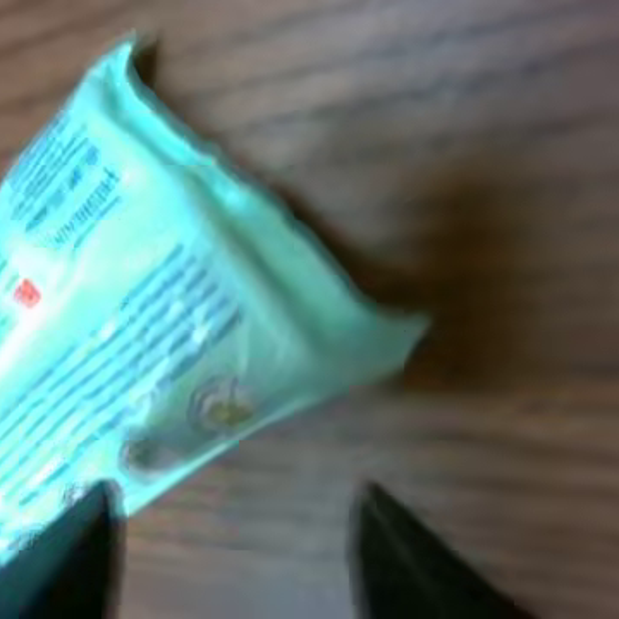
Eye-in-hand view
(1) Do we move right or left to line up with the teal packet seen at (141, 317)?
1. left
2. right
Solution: 1
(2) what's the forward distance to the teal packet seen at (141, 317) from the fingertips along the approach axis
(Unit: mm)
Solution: 17 millimeters
